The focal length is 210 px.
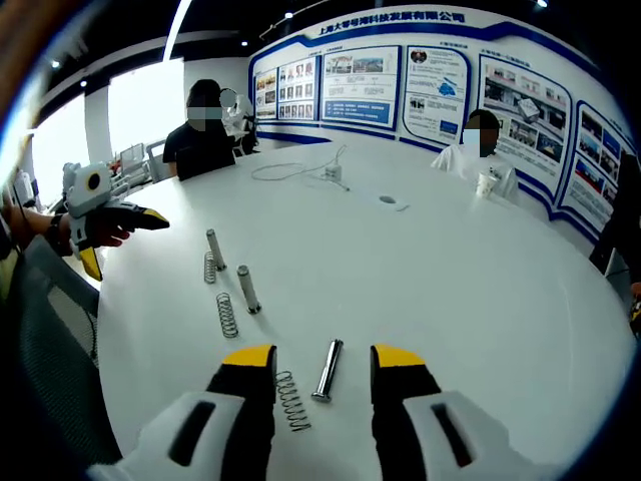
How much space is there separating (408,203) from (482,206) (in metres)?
0.29

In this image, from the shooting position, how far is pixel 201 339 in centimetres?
17.4

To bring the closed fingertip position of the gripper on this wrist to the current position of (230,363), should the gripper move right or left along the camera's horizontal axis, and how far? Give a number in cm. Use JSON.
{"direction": "left", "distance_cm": 4.8}

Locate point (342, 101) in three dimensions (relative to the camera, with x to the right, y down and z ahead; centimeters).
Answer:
(23.1, -185.8, 222.0)

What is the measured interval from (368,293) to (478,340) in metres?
0.15

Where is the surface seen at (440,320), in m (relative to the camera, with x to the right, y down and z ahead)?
(0.132, 0.082, 0.203)

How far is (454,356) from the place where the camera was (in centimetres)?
16.5

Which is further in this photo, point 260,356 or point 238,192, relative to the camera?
point 238,192

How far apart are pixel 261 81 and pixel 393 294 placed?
4.63 metres

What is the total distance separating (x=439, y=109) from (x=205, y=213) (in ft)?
6.97

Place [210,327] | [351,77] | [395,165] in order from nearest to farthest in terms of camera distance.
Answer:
[210,327] < [395,165] < [351,77]

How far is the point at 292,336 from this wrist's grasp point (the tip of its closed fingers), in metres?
0.08

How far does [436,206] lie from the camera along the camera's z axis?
0.46 m

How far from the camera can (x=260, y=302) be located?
8.70 inches

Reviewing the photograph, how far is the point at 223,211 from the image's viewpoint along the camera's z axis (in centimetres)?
39.3

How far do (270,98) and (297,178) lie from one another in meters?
3.80

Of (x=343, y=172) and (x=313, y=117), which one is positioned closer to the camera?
(x=343, y=172)

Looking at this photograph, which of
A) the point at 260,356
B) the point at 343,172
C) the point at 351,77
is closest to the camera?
the point at 260,356

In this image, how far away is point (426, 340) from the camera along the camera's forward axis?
0.18 meters

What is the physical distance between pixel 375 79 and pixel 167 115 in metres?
3.80

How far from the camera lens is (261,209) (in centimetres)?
39.9

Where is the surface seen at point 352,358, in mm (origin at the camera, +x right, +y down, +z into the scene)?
(26, 101, 172)

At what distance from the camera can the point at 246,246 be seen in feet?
0.99

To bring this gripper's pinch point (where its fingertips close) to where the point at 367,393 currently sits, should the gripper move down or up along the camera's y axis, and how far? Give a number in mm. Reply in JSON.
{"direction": "down", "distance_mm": 61}

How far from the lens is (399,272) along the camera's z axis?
0.27 meters

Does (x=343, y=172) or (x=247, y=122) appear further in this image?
(x=247, y=122)

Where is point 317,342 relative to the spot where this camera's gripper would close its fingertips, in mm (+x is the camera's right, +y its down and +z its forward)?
(-10, 28, 60)
